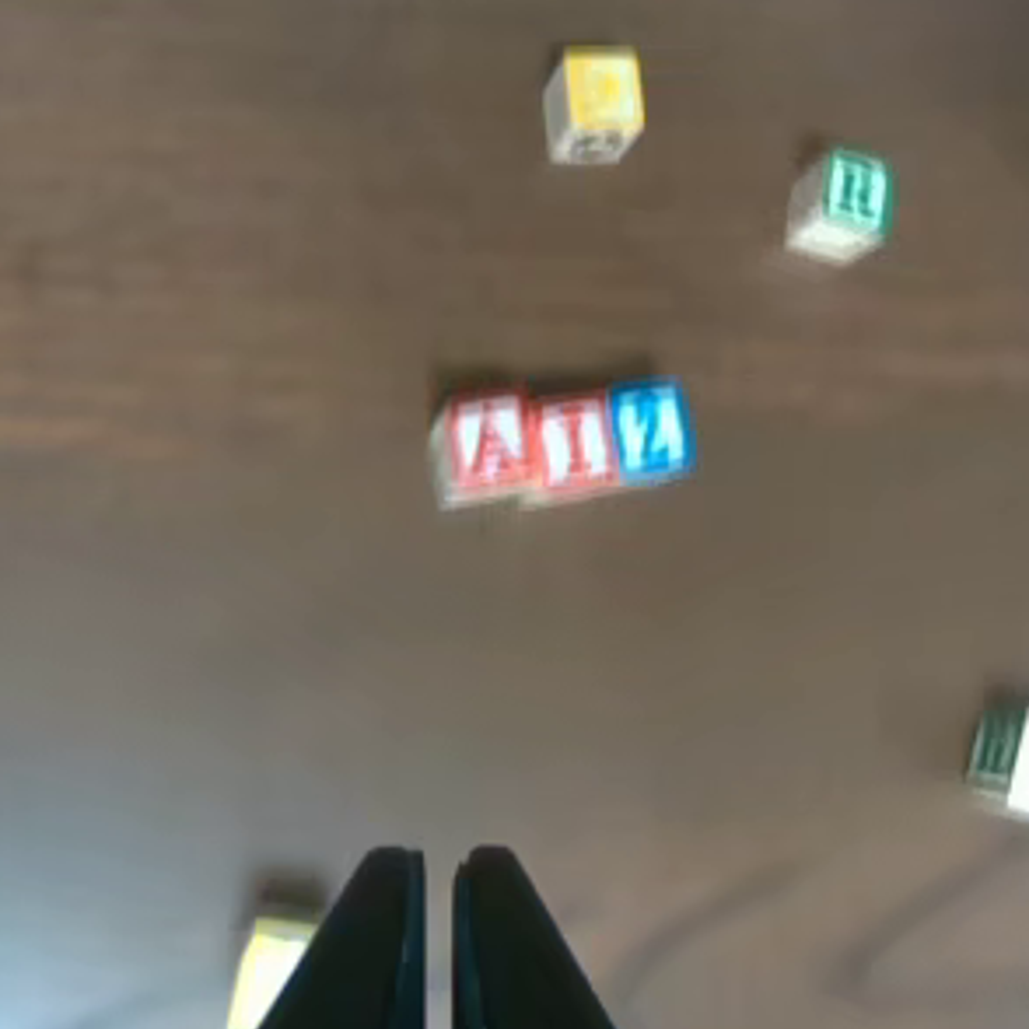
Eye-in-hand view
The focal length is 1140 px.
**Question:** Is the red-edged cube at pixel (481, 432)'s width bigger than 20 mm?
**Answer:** Yes.

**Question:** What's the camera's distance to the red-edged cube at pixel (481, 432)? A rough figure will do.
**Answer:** About 407 mm.

